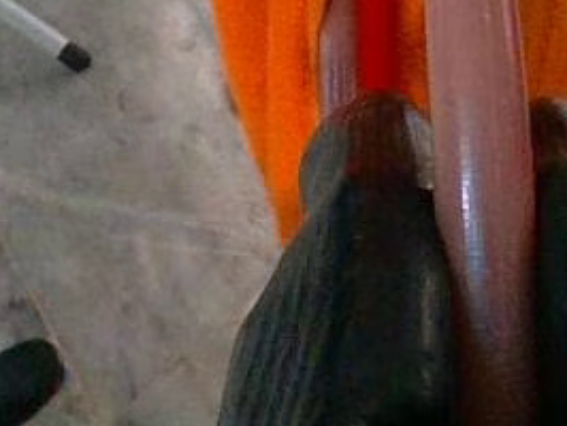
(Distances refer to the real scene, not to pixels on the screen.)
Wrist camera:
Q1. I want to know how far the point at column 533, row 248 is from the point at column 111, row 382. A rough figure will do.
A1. 85 cm

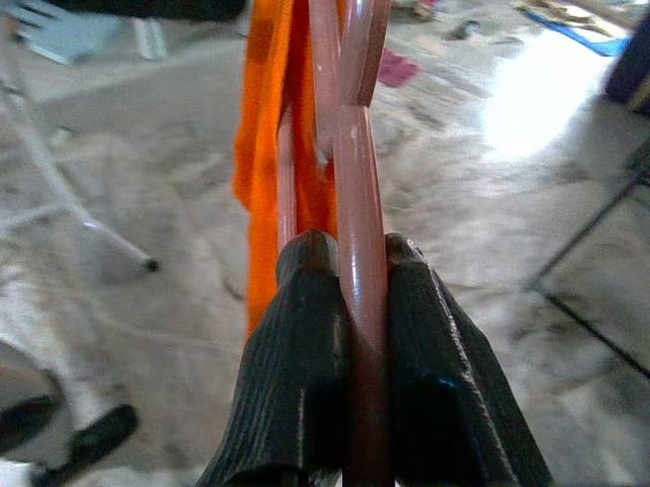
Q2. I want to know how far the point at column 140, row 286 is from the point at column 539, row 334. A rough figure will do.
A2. 100 cm

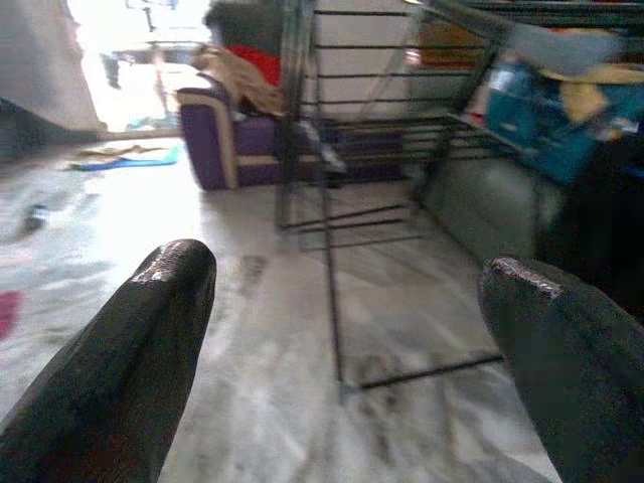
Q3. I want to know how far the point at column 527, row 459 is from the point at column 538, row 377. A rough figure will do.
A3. 99 cm

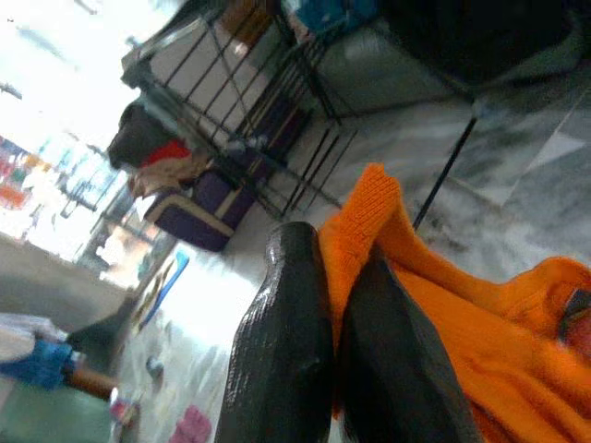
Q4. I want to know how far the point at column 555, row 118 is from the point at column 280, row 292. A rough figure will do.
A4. 124 cm

